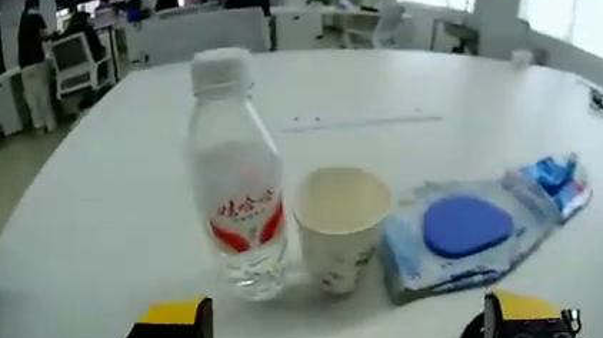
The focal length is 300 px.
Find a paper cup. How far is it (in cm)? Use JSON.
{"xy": [342, 201], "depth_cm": 23.1}
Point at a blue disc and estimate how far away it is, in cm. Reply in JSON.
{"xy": [462, 226], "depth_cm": 27.8}
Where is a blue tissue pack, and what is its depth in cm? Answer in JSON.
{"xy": [539, 194], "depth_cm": 30.5}
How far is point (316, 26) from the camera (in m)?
2.919
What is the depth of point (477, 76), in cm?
85.8
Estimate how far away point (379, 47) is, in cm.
273.9
